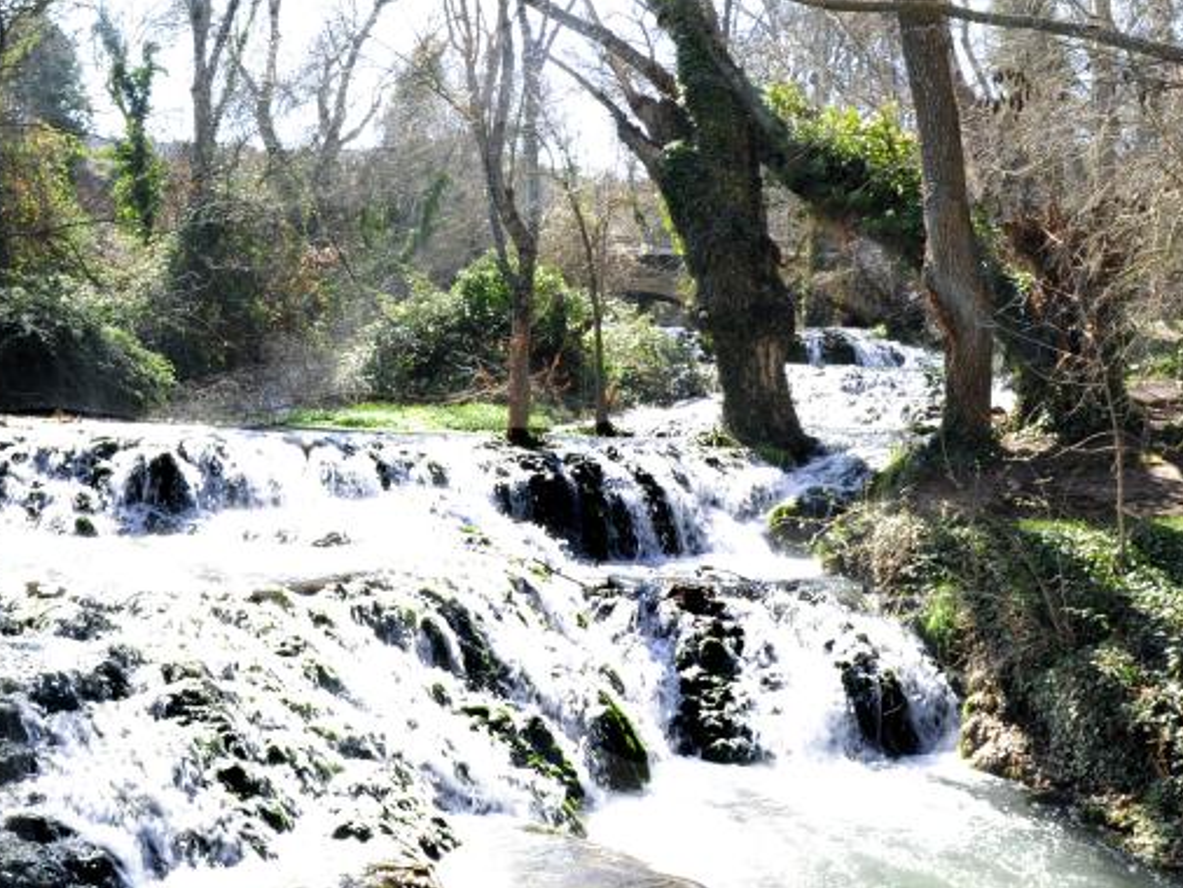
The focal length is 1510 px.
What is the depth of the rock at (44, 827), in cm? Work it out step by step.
Edge pixels: (3, 824), (76, 834)
Physical size ≈ 30.8 cm
Size in pixels = √((76 - 3)² + (834 - 824)²) = 74 px
Distance = focal length · physical size / size in pixels = 1510 · 30.8 / 74 = 628.5 cm
